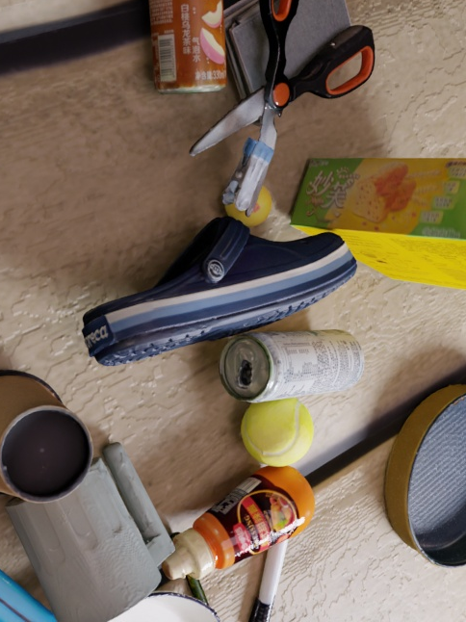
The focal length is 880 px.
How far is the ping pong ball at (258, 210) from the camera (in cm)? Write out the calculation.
Edge pixels: (226, 214), (270, 193)
Real size: about 4.2 cm
Apparent size = sqrt((270 - 226)^2 + (214 - 193)^2) = 49 px
Depth = focal length * real size / apparent size = 880 * 4.2 / 49 = 75.4 cm
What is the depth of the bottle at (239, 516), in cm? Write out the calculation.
Edge pixels: (168, 580), (304, 477)
Real size: about 14.9 cm
Apparent size = sqrt((304 - 168)^2 + (580 - 477)^2) = 171 px
Depth = focal length * real size / apparent size = 880 * 14.9 / 171 = 76.7 cm
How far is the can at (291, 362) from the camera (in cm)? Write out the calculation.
Edge pixels: (219, 370), (363, 354)
Real size: about 12.7 cm
Apparent size = sqrt((363 - 219)^2 + (370 - 354)^2) = 145 px
Depth = focal length * real size / apparent size = 880 * 12.7 / 145 = 77.1 cm
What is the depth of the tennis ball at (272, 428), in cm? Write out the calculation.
Edge pixels: (240, 431), (314, 431)
Real size: about 6.6 cm
Apparent size = 314 - 240 = 74 px
Depth = focal length * real size / apparent size = 880 * 6.6 / 74 = 78.5 cm
